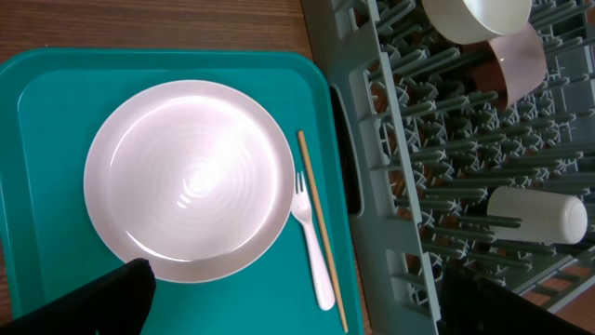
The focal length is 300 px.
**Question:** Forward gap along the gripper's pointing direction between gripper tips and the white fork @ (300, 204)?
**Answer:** 0.208 m

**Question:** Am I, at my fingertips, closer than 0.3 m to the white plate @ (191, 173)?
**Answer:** yep

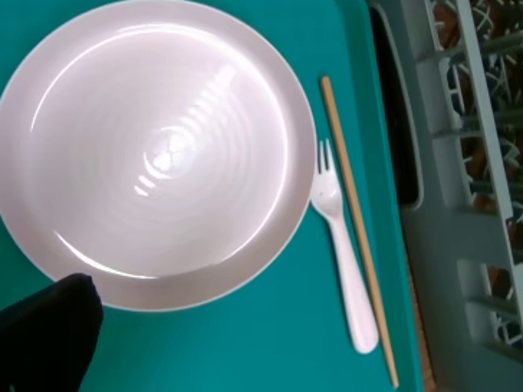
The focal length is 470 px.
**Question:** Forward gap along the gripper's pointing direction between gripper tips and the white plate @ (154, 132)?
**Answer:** 0.190 m

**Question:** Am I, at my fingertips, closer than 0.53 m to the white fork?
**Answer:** yep

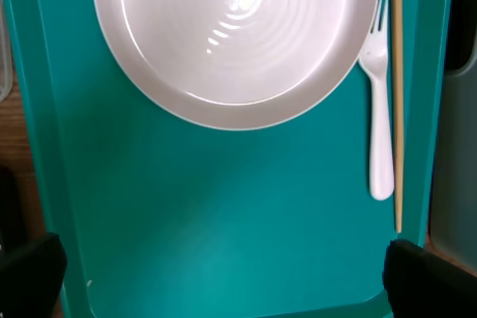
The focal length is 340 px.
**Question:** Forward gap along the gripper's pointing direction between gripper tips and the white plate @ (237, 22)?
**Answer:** 0.175 m

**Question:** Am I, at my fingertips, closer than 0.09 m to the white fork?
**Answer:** nope

